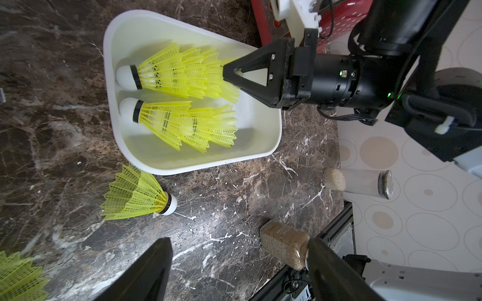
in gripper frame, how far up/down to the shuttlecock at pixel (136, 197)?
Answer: The gripper's vertical error to the shuttlecock at pixel (136, 197), expressed in its own frame, is 1.2 inches down.
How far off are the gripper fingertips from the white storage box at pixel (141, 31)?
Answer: 8.9 inches in a straight line.
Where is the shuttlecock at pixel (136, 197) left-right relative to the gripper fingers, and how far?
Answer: Roughly 4.1 inches to the left for the shuttlecock at pixel (136, 197).
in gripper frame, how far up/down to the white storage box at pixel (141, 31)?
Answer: In the gripper frame, the vertical correction needed to align with the white storage box at pixel (141, 31) is 4.5 inches up.
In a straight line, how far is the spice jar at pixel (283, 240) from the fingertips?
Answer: Distance is 9.8 inches.
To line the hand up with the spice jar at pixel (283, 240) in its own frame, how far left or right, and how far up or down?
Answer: In gripper coordinates, pointing the fingers straight at the spice jar at pixel (283, 240) calls for a shift of 3.3 inches to the right and 7.4 inches down.
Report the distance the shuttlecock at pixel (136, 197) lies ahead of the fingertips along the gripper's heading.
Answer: About 2.8 inches.
